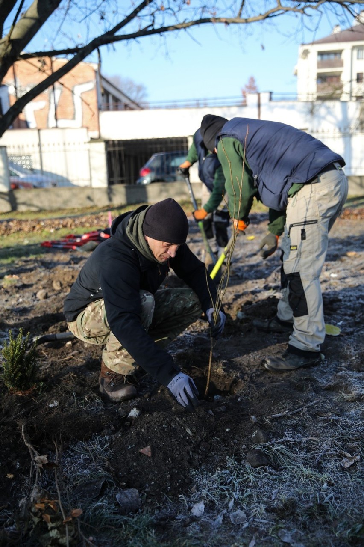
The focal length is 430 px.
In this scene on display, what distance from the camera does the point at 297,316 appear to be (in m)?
3.17

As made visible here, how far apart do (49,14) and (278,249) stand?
473 cm

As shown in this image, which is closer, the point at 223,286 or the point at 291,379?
the point at 291,379

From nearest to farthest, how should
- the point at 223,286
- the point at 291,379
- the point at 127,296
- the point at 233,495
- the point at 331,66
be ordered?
1. the point at 233,495
2. the point at 127,296
3. the point at 291,379
4. the point at 223,286
5. the point at 331,66

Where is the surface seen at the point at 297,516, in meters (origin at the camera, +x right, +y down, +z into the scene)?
(0.50, 1.06, 1.88)

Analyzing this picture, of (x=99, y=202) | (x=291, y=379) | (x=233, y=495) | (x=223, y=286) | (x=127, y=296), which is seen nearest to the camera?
(x=233, y=495)

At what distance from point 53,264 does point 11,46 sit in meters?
2.91

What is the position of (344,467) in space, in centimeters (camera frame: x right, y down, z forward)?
(80, 96, 214)

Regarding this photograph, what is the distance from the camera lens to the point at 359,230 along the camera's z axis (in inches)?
350

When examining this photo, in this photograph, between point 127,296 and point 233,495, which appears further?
point 127,296

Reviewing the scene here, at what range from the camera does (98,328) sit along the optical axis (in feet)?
9.52

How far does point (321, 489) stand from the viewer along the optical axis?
2.01 meters

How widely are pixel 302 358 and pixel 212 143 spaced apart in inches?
78.5

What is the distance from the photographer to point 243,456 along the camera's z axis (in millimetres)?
2252

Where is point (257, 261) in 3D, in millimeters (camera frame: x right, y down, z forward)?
(1128, -176, 6469)

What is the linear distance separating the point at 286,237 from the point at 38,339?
6.78 ft

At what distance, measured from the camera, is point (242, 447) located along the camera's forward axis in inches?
90.7

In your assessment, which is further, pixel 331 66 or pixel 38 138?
pixel 331 66

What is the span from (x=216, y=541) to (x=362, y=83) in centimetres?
2017

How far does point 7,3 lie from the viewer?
5039 mm

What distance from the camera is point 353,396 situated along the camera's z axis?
271cm

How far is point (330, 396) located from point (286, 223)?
4.22 ft

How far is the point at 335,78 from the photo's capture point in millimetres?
47719
